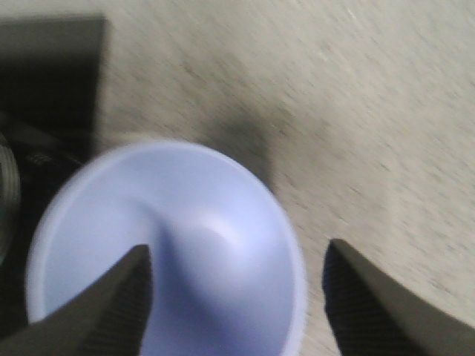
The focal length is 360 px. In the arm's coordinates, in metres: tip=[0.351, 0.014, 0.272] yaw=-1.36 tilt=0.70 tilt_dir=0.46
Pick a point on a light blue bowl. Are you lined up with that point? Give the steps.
Light blue bowl: pixel (230, 288)
Where the gripper would land, going straight down: (277, 277)
Error right in the picture ≈ -0.036 m
Error up in the picture ≈ -0.006 m
Picture right, in the arm's axes = (cos(yaw), sin(yaw)) = (cos(-1.36), sin(-1.36)) = (0.209, -0.978)
Picture up, in the arm's axes = (-sin(yaw), cos(yaw)) = (0.978, 0.209)
Move = error right · picture right + error up · picture up = -0.036 · (0.209, -0.978) + (-0.006) · (0.978, 0.209) = (-0.013, 0.034) m
Target = tip + move = (0.351, 0.014) + (-0.013, 0.034) = (0.338, 0.048) m
Distance to move = √((-0.013)² + 0.034²) = 0.036 m
Lined up (within 0.02 m)? 0.036 ≥ 0.02, so no
